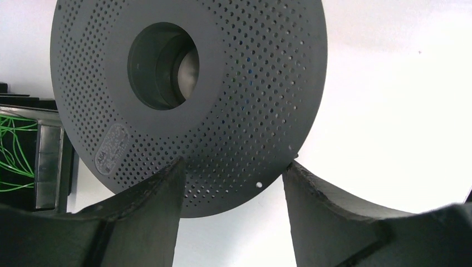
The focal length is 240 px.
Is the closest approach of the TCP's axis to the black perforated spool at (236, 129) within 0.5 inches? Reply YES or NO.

NO

